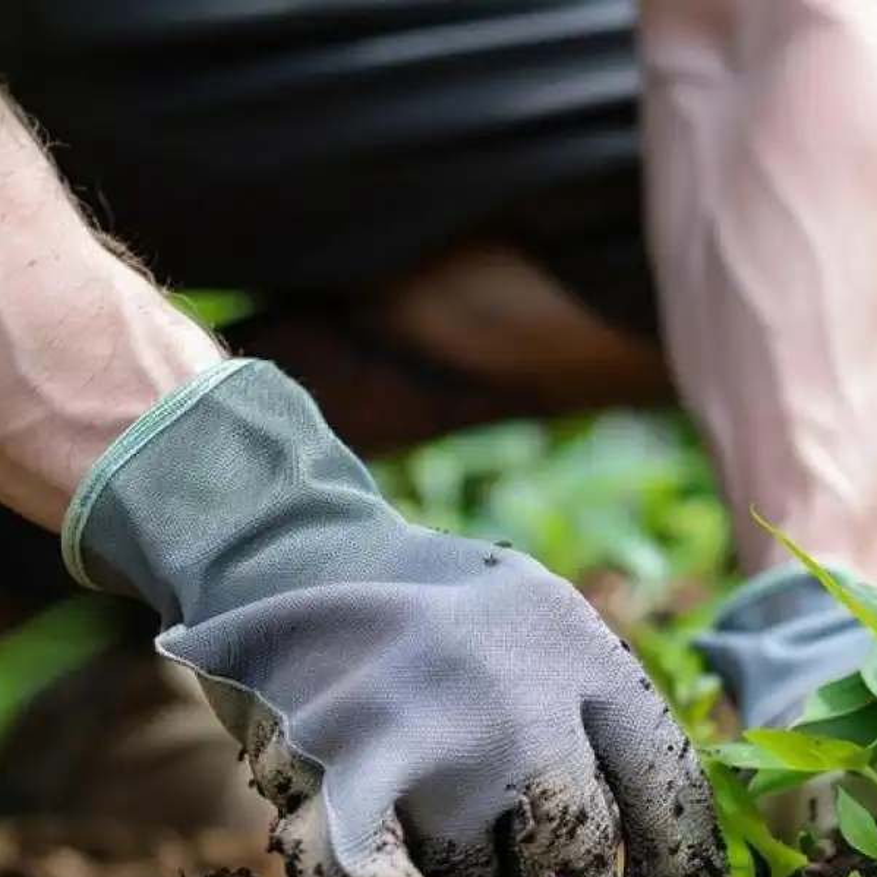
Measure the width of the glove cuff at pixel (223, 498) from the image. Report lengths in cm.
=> Roughly 8cm.
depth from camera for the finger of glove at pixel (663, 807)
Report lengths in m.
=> Roughly 0.71m.
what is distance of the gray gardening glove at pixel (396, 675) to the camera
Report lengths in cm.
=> Roughly 68cm.
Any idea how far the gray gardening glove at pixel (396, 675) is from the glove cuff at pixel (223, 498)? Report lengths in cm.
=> Roughly 7cm.
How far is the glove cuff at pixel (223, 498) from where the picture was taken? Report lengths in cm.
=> Roughly 71cm.
